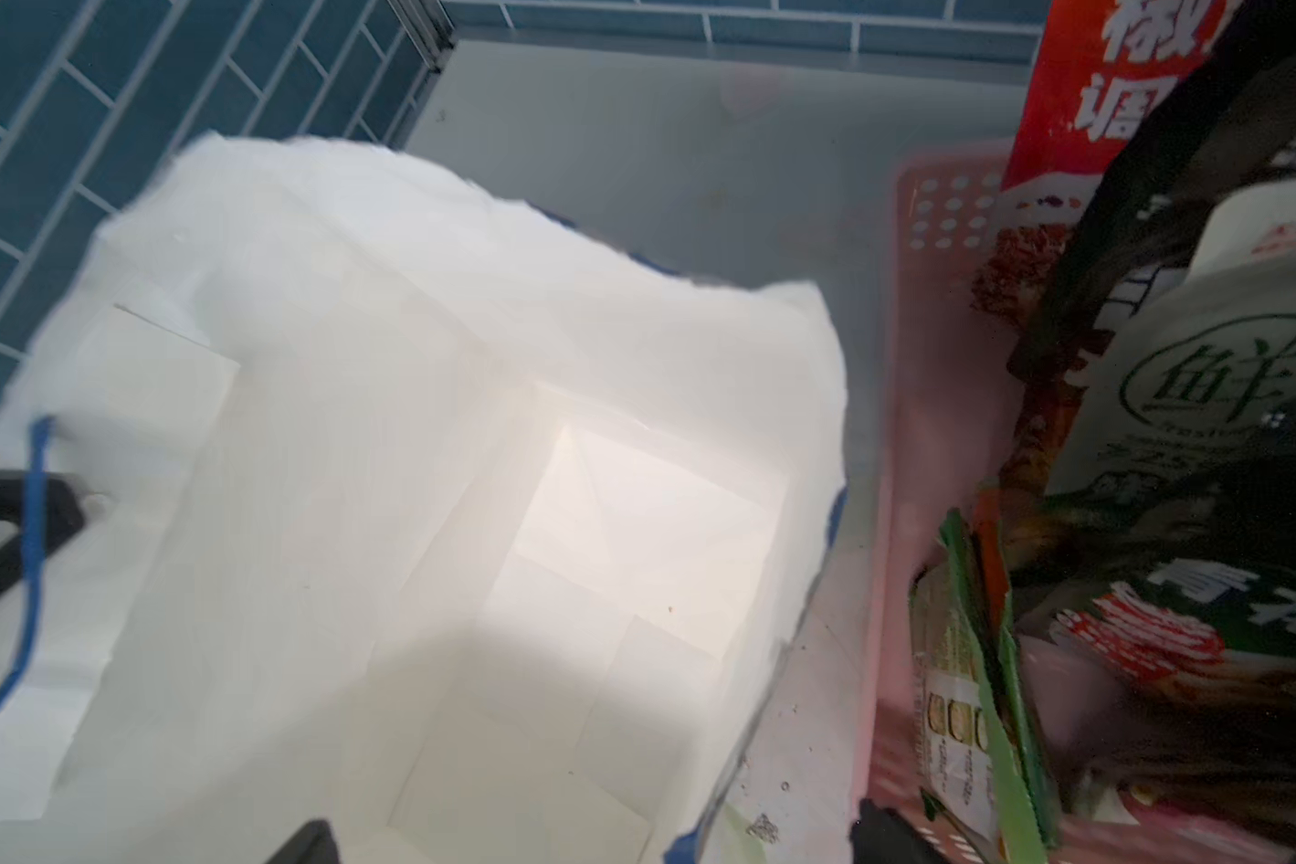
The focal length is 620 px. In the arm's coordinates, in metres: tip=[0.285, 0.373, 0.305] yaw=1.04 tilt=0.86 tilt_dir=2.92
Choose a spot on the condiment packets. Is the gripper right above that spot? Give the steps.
Condiment packets: at (1216, 393)
Where the gripper would land: (750, 750)
Error right in the picture ~ 0.165 m
Error up in the picture ~ 0.106 m
Picture right, in the arm's axes = (cos(yaw), sin(yaw)) = (cos(1.04), sin(1.04)) = (0.506, 0.862)
Picture up, in the arm's axes = (-sin(yaw), cos(yaw)) = (-0.862, 0.506)
Move = error right * picture right + error up * picture up = 0.165 * (0.506, 0.862) + 0.106 * (-0.862, 0.506) = (-0.008, 0.196) m
Goal = tip + move = (0.285, 0.373) + (-0.008, 0.196) = (0.277, 0.569) m
Length of the move = sqrt((-0.008)**2 + 0.196**2) = 0.196 m
Lined up (within 0.02 m)? 0.196 >= 0.02, so no
